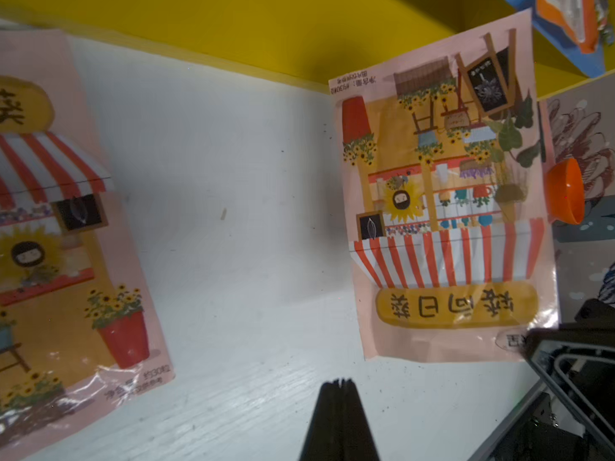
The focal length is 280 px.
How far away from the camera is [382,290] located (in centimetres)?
16.8

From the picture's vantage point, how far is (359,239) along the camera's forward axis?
0.550 ft

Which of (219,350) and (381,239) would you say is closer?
(381,239)

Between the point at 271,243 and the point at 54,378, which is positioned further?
the point at 271,243

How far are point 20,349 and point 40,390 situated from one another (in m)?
0.020

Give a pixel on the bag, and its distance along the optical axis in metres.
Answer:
(446,203), 0.149 metres

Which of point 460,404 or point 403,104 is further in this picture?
point 460,404

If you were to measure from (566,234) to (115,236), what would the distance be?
0.808 meters

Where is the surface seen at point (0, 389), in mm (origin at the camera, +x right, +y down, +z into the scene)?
(-129, 63, 136)

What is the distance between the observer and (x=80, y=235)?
153 millimetres

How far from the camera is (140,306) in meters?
0.163

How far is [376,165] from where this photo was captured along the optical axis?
0.162 m

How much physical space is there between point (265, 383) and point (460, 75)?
0.214 meters

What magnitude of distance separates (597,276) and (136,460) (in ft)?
2.643

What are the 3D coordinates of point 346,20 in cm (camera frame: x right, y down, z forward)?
(3.6, -17.6, 25.2)

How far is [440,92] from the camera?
0.148 metres

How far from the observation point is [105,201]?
158mm

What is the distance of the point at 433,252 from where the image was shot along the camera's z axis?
153 mm
